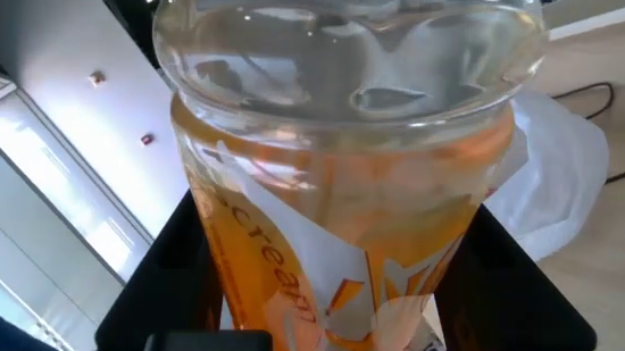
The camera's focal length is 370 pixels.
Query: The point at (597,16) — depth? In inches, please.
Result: Maybe 20.3 inches.
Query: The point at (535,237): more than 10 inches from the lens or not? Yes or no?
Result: Yes.
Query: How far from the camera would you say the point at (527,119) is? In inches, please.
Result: The depth is 16.0 inches.
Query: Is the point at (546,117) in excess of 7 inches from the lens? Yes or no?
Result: Yes.
